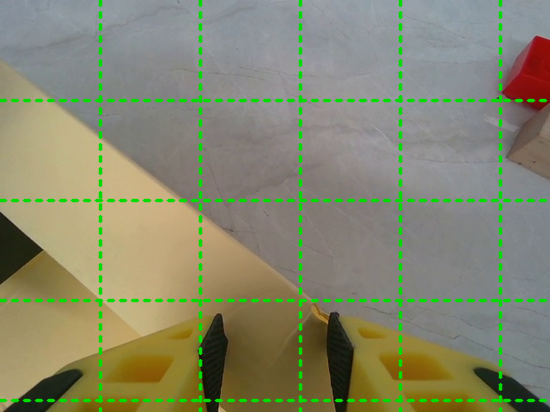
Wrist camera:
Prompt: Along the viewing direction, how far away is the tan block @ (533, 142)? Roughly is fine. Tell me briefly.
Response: About 19 cm.

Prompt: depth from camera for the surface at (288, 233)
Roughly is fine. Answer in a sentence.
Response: I'd estimate 20 cm.

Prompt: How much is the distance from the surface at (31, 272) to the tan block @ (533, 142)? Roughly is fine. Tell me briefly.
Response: 29 cm or so.

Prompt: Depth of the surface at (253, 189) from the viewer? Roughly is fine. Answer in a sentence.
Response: It's about 21 cm away.

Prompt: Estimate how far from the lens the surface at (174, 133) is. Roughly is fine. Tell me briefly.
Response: Looks like 23 cm.

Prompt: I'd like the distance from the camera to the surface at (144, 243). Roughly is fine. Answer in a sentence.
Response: The depth is 10 cm.

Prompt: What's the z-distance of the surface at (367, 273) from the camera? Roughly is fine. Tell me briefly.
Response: 19 cm.

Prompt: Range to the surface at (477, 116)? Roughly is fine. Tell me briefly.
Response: Estimated at 22 cm.

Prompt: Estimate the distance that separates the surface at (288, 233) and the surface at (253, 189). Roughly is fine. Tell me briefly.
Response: Just about 4 cm.

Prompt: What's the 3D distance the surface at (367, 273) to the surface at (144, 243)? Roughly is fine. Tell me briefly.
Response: Around 13 cm, point to point.

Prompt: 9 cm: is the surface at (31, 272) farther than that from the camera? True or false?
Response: true

